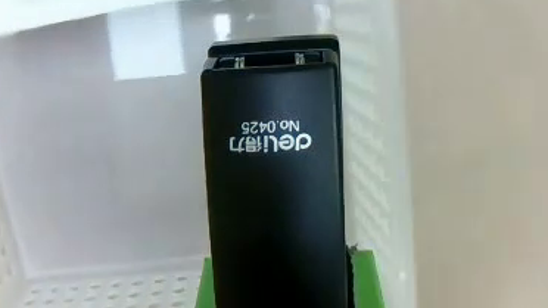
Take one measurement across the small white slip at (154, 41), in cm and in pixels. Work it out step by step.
Physical size ≈ 3.6 cm
Endpoints: (111, 46), (181, 38)
Apparent size = √((181 - 111)² + (46 - 38)²) = 70 px
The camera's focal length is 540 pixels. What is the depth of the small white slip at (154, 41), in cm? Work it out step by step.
Depth = focal length × physical size / apparent size = 540 × 3.6 / 70 = 27.8 cm
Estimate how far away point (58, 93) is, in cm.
26.6
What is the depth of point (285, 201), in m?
0.103
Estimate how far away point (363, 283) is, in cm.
12.0
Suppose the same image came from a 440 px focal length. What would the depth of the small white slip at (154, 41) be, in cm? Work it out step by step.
Depth = focal length × physical size / apparent size = 440 × 3.6 / 70 = 22.6 cm
